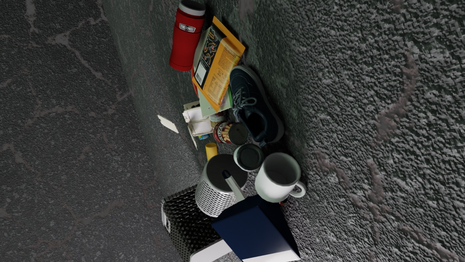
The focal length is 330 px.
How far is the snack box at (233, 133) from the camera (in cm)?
102.3
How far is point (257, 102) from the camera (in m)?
0.777
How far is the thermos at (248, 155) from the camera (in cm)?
88.1
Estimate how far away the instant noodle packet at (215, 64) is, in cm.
95.0
